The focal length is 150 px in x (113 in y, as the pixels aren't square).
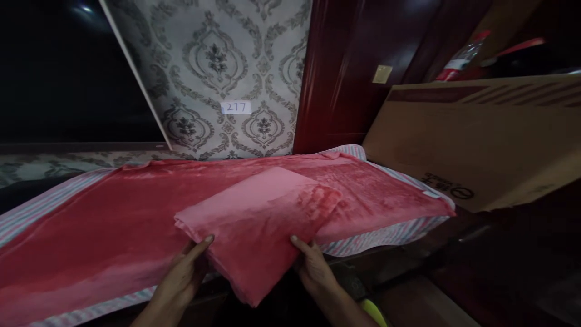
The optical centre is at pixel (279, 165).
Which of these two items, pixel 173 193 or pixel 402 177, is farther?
pixel 402 177

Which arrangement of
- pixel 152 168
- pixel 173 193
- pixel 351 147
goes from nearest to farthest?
pixel 173 193
pixel 152 168
pixel 351 147

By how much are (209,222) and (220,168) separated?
422 mm

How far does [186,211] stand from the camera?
0.37m

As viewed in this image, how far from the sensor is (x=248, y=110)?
2.218 ft

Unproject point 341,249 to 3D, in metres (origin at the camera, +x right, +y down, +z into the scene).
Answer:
(0.240, 0.434, 0.565)

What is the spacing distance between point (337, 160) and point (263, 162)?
42.0 cm

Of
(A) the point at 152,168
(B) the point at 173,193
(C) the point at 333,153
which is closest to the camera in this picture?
(B) the point at 173,193

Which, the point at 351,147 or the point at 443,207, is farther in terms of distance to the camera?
the point at 351,147

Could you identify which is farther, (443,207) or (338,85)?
(338,85)

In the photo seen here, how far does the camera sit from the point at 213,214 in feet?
1.14

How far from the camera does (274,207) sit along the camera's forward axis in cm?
39.0

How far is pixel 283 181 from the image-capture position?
1.679 ft

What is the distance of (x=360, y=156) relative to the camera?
0.96m

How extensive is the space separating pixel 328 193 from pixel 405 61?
2.996ft

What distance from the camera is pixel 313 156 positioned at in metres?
0.84

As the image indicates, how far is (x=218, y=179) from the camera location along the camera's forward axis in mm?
608

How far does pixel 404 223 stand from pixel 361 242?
0.24 m

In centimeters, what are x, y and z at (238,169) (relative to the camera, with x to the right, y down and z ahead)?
(-19.8, 3.5, 69.0)

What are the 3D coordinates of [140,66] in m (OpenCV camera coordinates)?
(-0.467, -0.425, 0.491)

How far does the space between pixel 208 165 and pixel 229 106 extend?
14.81 inches

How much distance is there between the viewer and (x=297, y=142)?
0.88 meters

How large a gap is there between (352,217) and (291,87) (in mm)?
723
